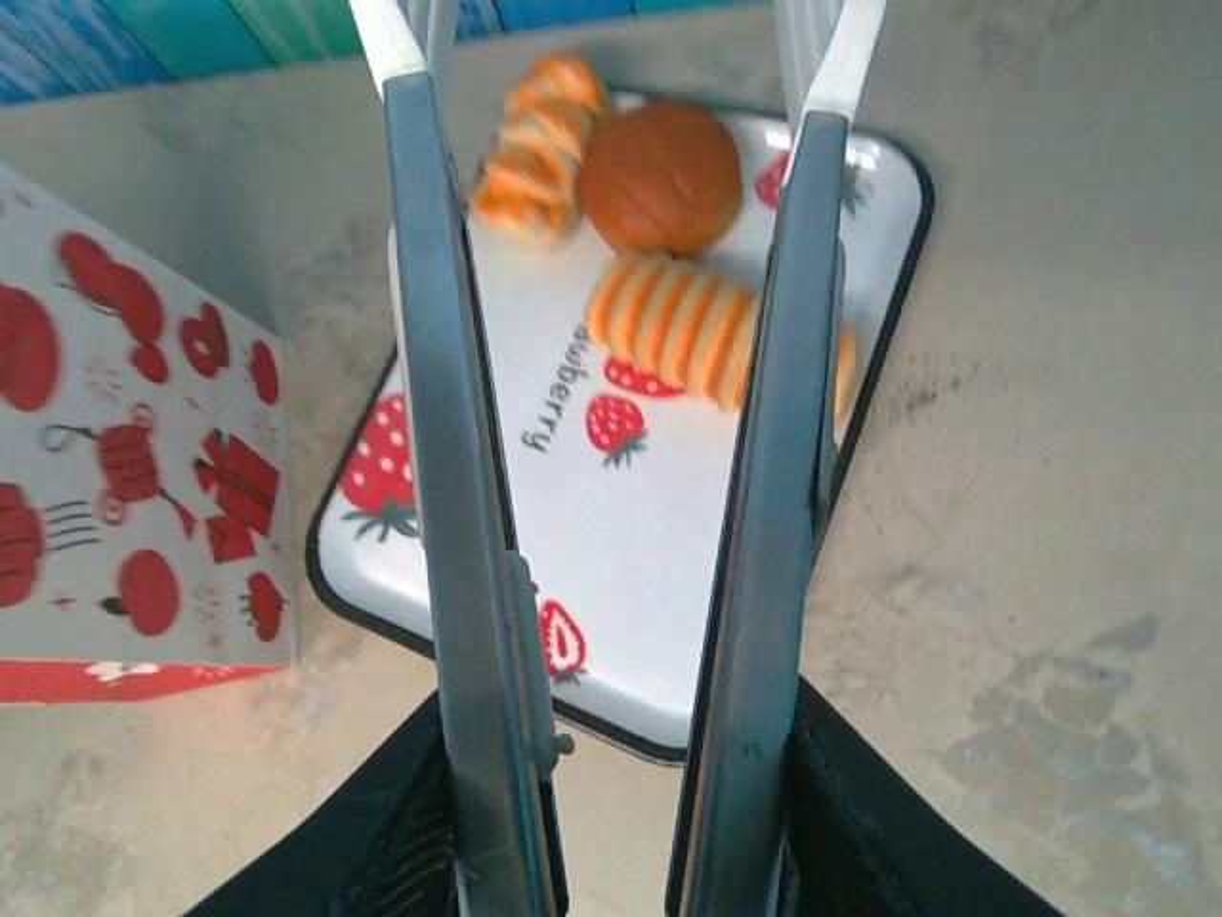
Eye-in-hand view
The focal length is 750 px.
[request] Judging by the image, how wide do you think the croissant near x=535, y=134 is?
[reply] The croissant near x=535, y=134 is approximately 5.4 centimetres in width.
[request] Measure the croissant near x=535, y=134 for me, longest side.
[reply] The longest visible dimension of the croissant near x=535, y=134 is 11.0 centimetres.
[request] Tell me the distance between the strawberry tray near x=640, y=574 and the round brown bun near x=659, y=176.
[reply] The distance from the strawberry tray near x=640, y=574 to the round brown bun near x=659, y=176 is 21.1 centimetres.
[request] The strawberry tray near x=640, y=574 — depth?
[reply] The strawberry tray near x=640, y=574 has a depth from the camera of 39.1 centimetres.
[request] How far into the scene is the ridged loaf near x=678, y=325, counting from the camera?
[reply] Relative to the camera, the ridged loaf near x=678, y=325 sits at a depth of 38.1 centimetres.
